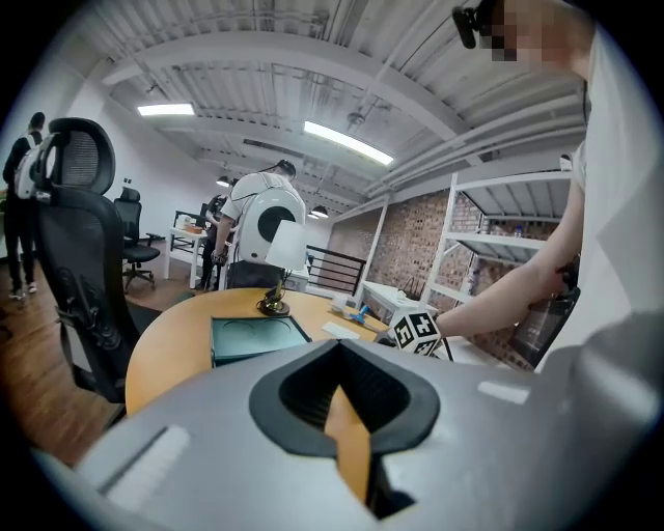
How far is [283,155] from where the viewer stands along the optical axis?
274.8cm

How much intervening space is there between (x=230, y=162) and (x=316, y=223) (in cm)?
316.8

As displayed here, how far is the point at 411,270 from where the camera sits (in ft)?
7.340

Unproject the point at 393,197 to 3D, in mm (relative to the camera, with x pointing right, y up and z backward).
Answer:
(1255, 1422, -3083)

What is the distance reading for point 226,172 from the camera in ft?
12.257

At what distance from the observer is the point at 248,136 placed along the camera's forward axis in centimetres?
219.3

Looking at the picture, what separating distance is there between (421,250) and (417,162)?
1.301 meters

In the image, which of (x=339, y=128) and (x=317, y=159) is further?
(x=317, y=159)

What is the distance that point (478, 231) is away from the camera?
1.259 meters

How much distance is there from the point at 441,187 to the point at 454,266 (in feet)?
4.098

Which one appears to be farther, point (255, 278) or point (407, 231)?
point (407, 231)

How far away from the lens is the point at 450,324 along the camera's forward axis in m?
0.281

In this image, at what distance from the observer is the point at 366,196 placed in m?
3.967

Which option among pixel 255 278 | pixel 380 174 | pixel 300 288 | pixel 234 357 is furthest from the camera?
pixel 380 174

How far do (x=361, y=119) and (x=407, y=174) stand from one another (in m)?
1.304

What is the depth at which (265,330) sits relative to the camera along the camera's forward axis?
0.387 meters

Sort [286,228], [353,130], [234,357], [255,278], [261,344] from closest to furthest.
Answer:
[234,357]
[261,344]
[286,228]
[255,278]
[353,130]

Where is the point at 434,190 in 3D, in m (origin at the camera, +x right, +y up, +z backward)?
(1.536, 1.143, -2.057)

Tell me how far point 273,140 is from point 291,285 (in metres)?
2.721

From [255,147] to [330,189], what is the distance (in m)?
2.099

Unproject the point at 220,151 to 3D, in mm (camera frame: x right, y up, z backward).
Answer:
(-3174, 3115, -3206)

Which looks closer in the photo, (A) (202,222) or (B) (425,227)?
(B) (425,227)

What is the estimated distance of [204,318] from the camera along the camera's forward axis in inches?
16.63
